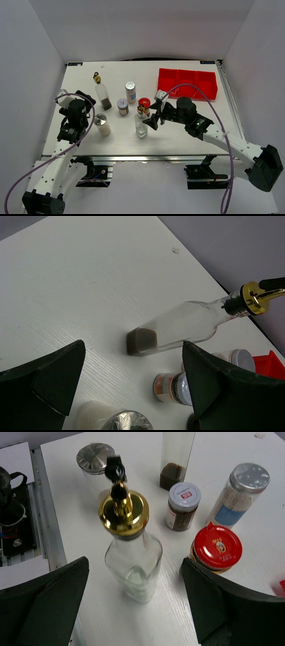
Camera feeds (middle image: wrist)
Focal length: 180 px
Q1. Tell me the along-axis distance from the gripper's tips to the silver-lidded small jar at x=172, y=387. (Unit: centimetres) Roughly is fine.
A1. Around 4 centimetres

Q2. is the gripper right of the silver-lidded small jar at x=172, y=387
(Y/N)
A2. N

